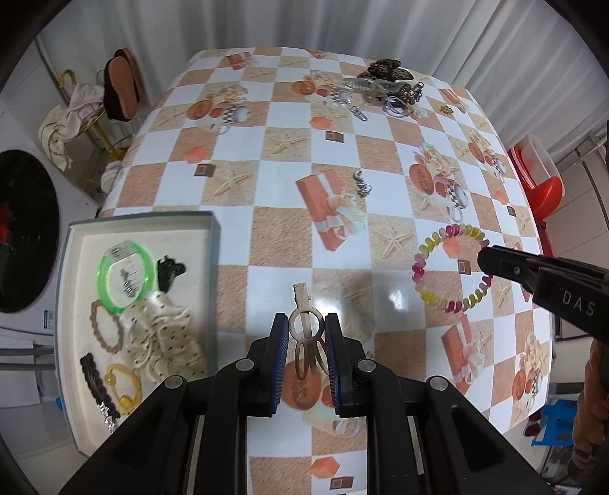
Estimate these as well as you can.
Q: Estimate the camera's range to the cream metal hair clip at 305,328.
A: I'd say 0.126 meters.
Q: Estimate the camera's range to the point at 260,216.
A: I'd say 0.243 meters.
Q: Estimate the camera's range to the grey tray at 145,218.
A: I'd say 0.194 meters.
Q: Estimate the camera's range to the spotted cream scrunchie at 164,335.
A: I'd say 0.153 meters.
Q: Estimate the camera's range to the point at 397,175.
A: I'd say 0.284 meters.
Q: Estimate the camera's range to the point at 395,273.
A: I'd say 0.243 meters.
